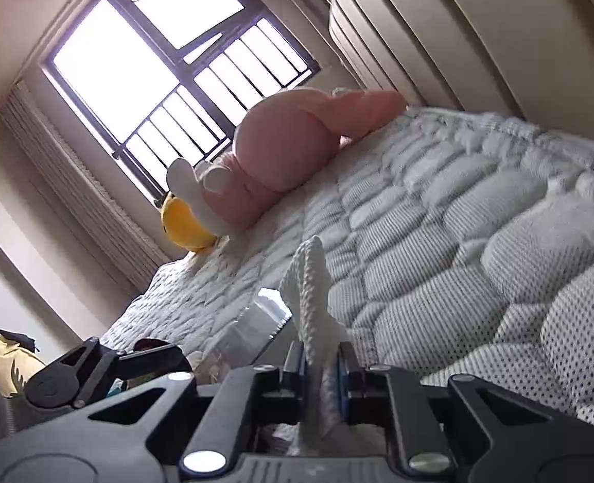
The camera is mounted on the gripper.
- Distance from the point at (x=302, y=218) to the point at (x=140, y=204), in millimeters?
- 2118 mm
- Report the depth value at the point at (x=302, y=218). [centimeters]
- 58.4 cm
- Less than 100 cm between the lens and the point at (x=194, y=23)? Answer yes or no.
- no
